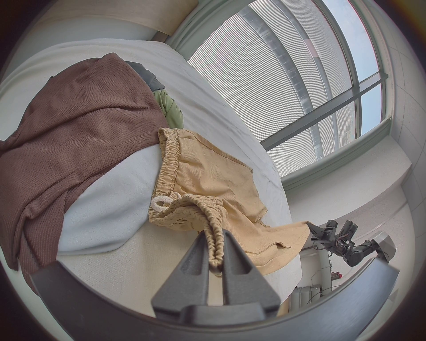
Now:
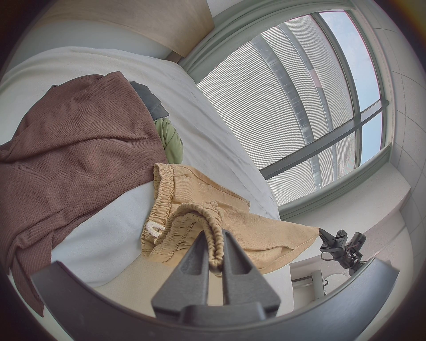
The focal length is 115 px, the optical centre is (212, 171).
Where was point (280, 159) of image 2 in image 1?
[279, 130]
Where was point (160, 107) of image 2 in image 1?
[156, 81]
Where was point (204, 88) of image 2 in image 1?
[195, 64]
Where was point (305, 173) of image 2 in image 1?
[305, 144]
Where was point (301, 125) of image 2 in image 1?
[300, 97]
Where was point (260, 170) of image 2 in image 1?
[260, 142]
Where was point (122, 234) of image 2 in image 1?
[134, 190]
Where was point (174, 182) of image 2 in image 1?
[179, 143]
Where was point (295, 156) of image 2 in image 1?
[295, 126]
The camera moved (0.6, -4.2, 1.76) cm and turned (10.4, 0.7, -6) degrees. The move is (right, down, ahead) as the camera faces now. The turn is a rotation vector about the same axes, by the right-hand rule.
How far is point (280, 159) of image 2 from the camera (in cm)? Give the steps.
Match in image 1: (279, 130)
Lens distortion: too large to triangulate
Depth ~ 139.5 cm
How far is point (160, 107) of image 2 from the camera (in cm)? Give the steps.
Match in image 1: (156, 81)
Lens distortion: too large to triangulate
Depth ~ 25.6 cm
